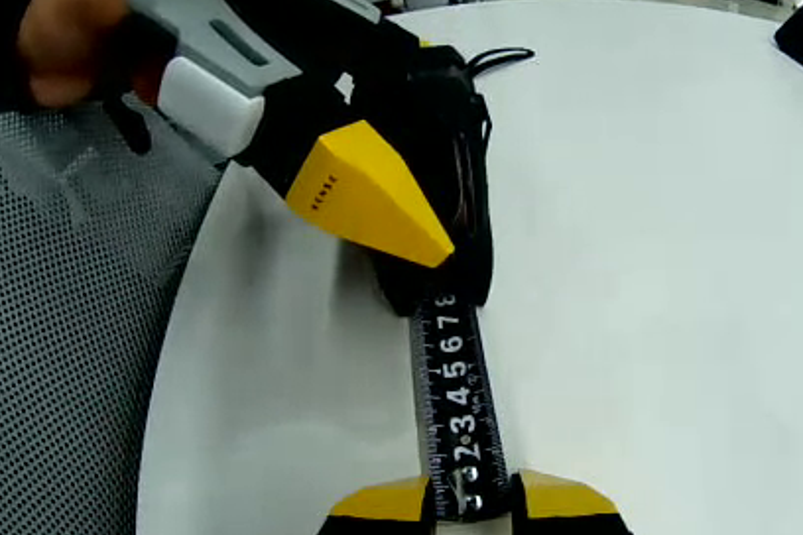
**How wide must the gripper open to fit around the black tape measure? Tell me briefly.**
Just about 1.0 in.

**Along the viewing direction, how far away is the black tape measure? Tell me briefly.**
About 4.5 in from the camera.

